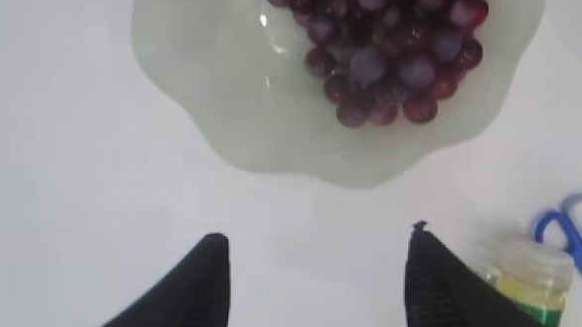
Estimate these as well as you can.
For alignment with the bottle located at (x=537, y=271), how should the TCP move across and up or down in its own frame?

13.2 cm to the right; 10.5 cm down

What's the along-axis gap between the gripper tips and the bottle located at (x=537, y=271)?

14.4 cm

